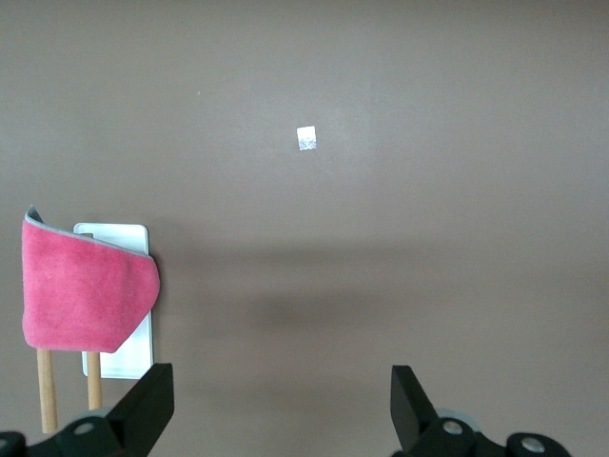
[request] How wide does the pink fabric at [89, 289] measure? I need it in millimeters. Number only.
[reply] 146
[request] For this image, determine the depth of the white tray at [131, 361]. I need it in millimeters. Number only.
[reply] 564
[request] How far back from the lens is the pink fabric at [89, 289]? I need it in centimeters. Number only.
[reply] 43.4
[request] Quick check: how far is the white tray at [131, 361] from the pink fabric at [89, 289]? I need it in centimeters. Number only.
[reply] 18.4
